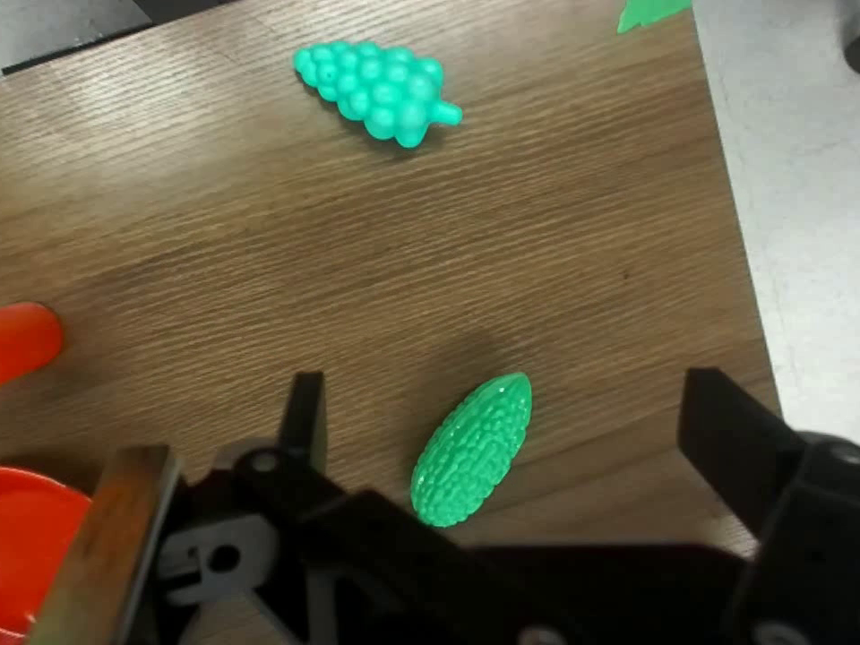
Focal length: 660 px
Could you tell me the width of the green vegetable toy near (382,83)? Reply in plain English.
I'd estimate 40 mm.
real length of the green vegetable toy near (382,83)? Reply in plain English.
I'd put the green vegetable toy near (382,83) at 87 mm.
please estimate depth for the green vegetable toy near (382,83)
Reply in plain English.
320 mm or so.
